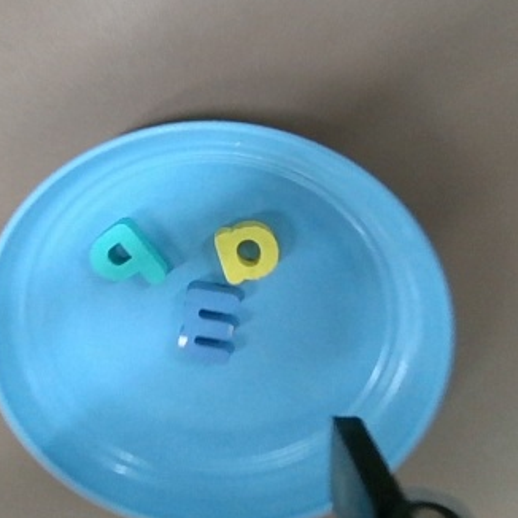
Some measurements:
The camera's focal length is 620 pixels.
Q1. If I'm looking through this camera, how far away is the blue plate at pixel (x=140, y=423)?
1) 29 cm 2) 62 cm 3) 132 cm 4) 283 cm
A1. 1

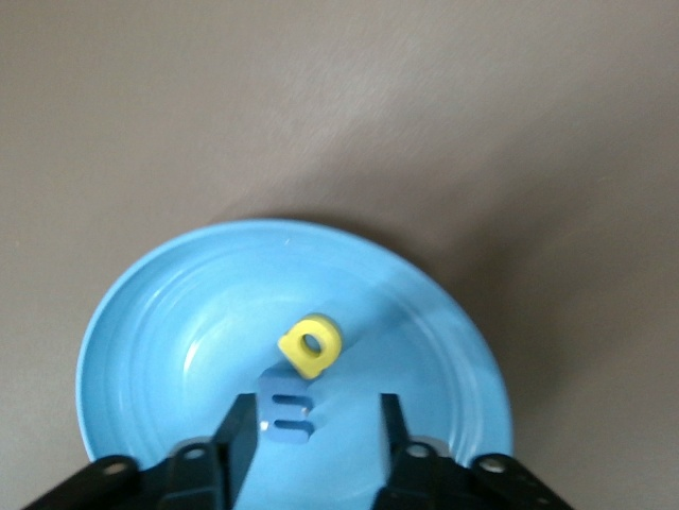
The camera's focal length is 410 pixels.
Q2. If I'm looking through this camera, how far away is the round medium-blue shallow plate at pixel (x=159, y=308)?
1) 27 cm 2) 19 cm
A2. 2

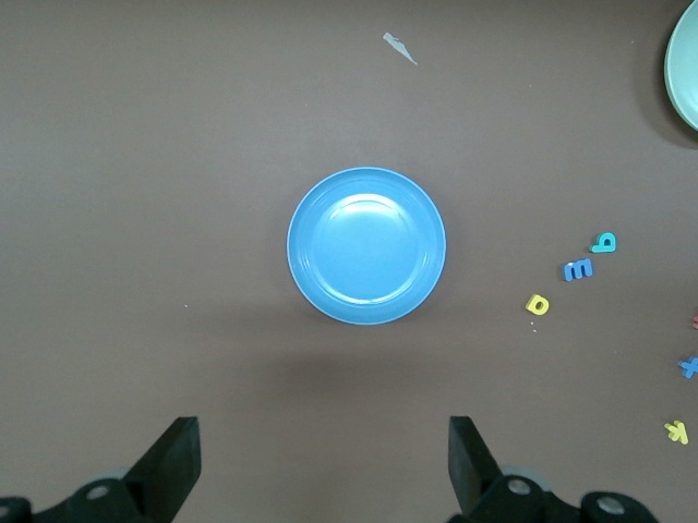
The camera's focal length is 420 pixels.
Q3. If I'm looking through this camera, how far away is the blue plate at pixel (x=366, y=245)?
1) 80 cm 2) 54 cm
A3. 2

